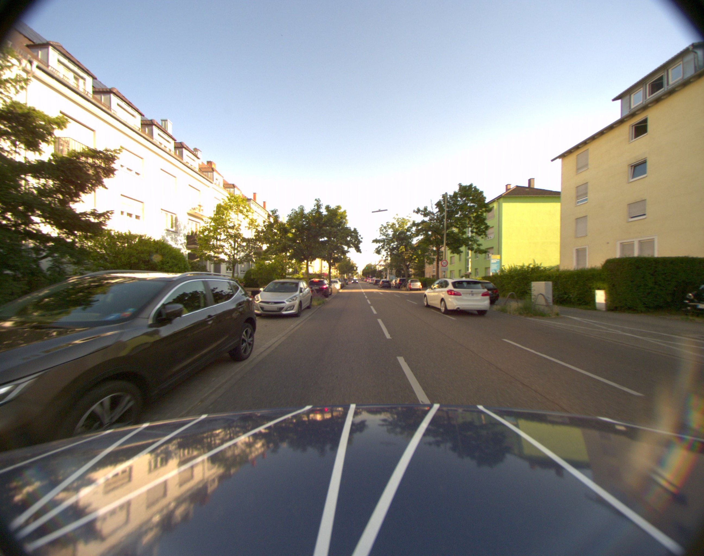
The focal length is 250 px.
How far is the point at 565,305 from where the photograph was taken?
42.8ft

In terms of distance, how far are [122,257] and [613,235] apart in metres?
30.3

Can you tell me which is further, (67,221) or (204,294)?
(67,221)

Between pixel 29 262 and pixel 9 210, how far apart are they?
1.58 meters

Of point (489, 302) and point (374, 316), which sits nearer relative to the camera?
point (489, 302)

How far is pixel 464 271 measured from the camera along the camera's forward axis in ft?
139

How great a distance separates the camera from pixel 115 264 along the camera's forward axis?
10.6m

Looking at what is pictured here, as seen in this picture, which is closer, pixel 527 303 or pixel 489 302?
pixel 489 302

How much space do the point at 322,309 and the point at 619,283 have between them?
42.8 ft

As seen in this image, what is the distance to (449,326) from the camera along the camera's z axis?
8.28m

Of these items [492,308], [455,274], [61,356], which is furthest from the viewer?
[455,274]

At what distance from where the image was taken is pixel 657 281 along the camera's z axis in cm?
984

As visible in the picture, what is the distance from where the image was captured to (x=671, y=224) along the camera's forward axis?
14.5m

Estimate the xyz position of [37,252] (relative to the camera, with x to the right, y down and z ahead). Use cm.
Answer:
(-902, -81, 705)

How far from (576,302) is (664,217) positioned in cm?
943

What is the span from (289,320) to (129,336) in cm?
728

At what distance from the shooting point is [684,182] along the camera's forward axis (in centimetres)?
1400

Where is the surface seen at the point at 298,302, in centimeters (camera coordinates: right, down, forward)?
(-215, 84, 976)

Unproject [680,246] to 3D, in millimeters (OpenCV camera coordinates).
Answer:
(18715, -1938, 14130)

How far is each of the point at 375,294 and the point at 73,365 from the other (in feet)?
73.2

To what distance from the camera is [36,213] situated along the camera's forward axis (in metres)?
5.43

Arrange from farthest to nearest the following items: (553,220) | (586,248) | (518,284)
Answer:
(553,220)
(586,248)
(518,284)

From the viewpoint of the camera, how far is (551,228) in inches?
1216
